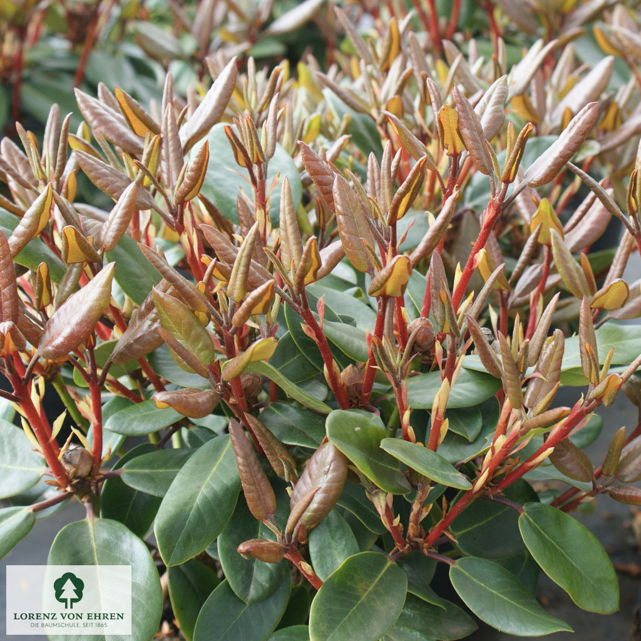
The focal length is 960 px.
What's the depth of the green leaf at pixel (198, 501) in this frame, in inches?
=> Roughly 26.9 inches.
How far does the spot at (79, 301) lie from the point of view of this shot, in inches?
=> Roughly 25.0 inches.
Does the gap between the lens and the copper-colored young leaf at pixel (77, 317) exceed 10 inches?
=> Yes
What is the distance between the camera and the spot at (74, 478), in inches?
=> About 29.3 inches.
i need the depth for the spot at (307, 514)
Give it in inches.
=> It's about 25.8 inches away.
Distance from the copper-colored young leaf at pixel (77, 317) to the green leaf at pixel (198, 501), in inches?
=> Just about 6.2 inches.
